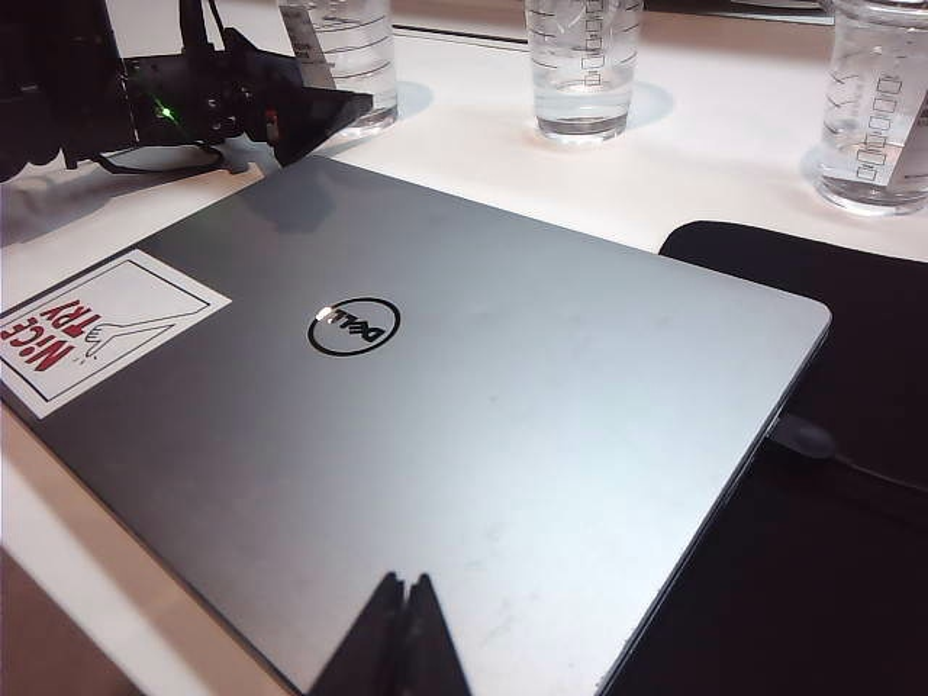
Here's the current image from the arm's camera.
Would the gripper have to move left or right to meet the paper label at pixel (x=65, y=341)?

It's left for the paper label at pixel (x=65, y=341).

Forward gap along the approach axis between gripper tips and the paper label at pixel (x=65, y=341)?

Approximately 0.187 metres.

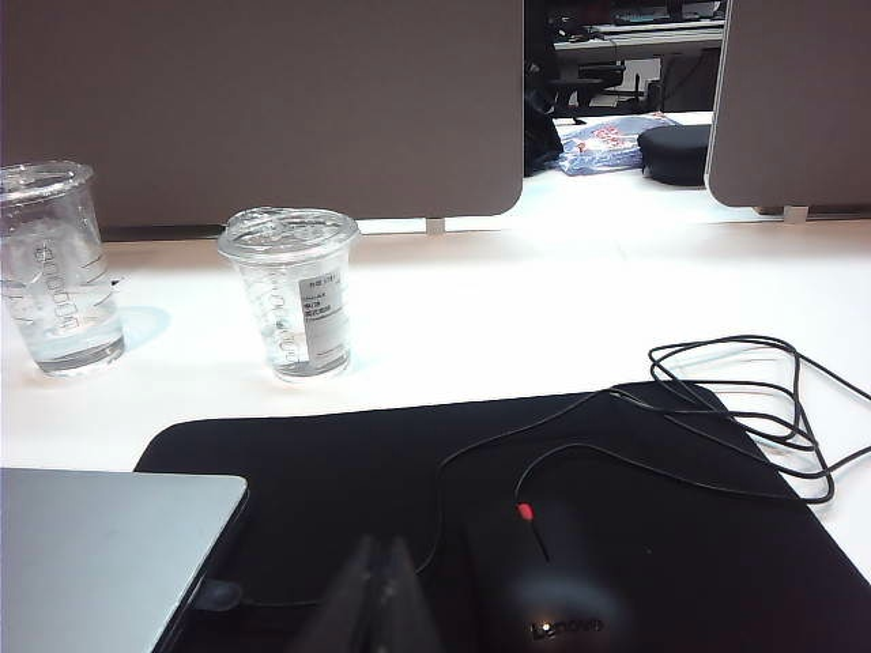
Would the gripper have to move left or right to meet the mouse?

It's right for the mouse.

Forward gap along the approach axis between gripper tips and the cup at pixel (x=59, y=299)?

Approximately 0.323 metres.

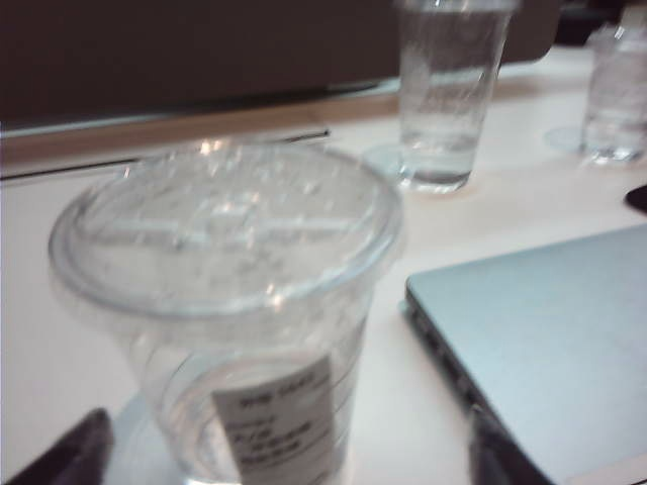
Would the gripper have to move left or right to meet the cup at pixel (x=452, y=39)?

It's right for the cup at pixel (x=452, y=39).

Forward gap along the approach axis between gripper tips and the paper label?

Approximately 0.022 metres.

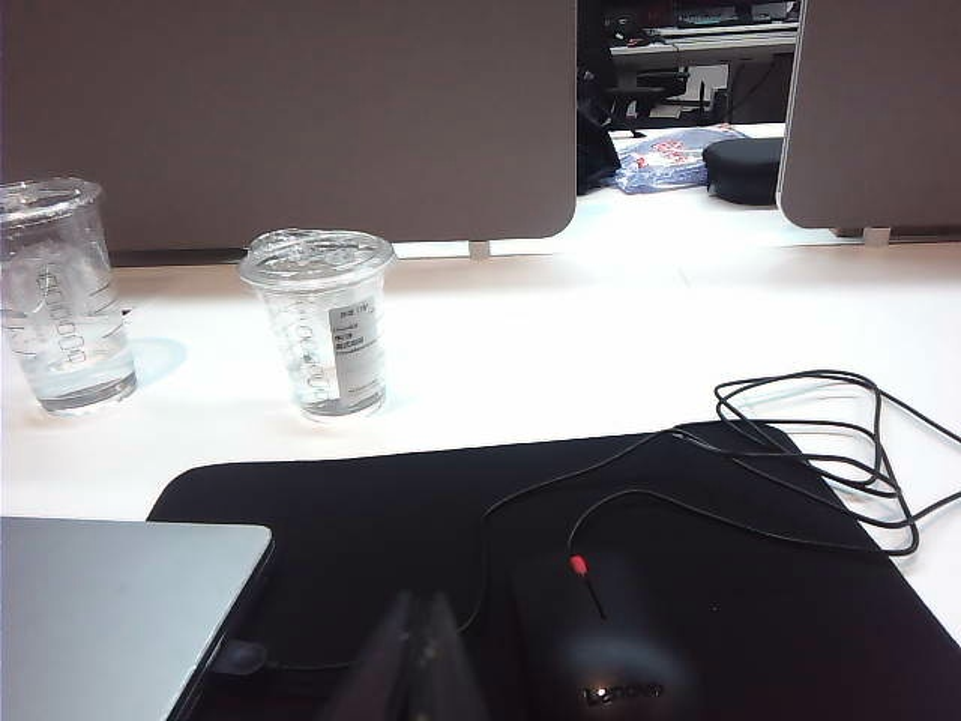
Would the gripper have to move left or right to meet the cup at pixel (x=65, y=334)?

It's left for the cup at pixel (x=65, y=334).

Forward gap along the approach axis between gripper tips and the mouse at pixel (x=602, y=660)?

Approximately 0.088 metres.

